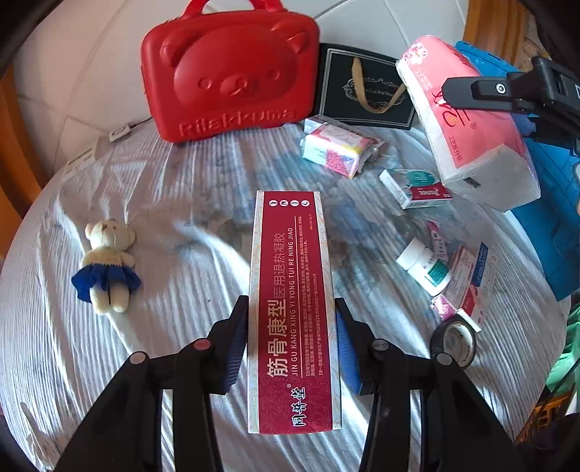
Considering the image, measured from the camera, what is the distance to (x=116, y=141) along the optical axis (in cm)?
37.0

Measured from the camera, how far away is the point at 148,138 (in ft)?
1.224

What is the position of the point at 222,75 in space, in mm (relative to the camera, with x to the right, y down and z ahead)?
(-95, -243, 241)

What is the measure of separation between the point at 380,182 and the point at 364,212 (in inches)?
3.10

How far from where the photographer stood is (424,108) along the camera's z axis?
0.305ft

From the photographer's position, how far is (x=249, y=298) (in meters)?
0.109

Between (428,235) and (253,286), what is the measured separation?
24.4cm

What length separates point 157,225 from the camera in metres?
0.228

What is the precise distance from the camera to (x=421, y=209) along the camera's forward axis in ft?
0.912

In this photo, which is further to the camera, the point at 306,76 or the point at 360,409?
the point at 306,76

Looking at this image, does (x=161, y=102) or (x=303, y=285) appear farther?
(x=161, y=102)

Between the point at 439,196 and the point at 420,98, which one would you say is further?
the point at 439,196

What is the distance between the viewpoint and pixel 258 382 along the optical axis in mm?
86

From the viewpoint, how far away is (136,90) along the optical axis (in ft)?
1.181

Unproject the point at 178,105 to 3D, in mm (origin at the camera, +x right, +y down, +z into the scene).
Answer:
(-168, -214, 262)

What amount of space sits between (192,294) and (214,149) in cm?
25.6

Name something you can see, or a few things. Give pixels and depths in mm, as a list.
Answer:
- teal-red box [417,189]: 275 mm
- blue skirt [107,269]: 158 mm
- dark gift bag [366,87]: 349 mm
- tape roll [455,341]: 168 mm
- red bear-shaped case [232,76]: 247 mm
- small tissue pack [335,149]: 280 mm

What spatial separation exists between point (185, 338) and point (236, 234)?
11.7cm
